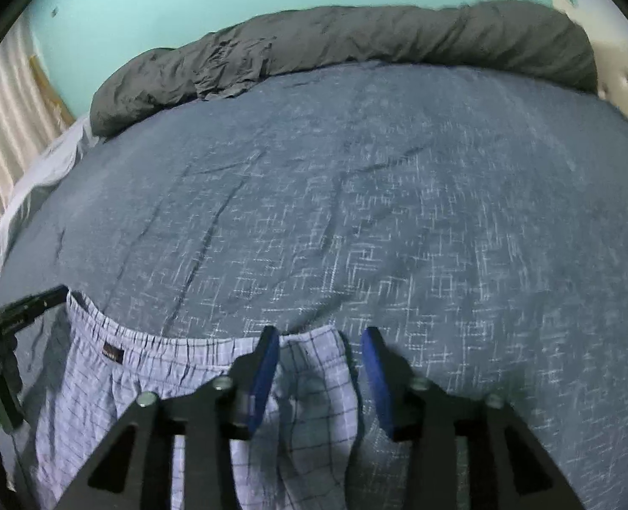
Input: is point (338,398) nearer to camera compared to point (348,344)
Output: Yes.
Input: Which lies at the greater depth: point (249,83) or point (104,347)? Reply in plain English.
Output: I think point (249,83).
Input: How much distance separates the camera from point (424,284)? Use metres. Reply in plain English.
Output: Roughly 0.152 metres.
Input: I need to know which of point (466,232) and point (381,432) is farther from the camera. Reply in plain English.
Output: Point (466,232), it's more distant.
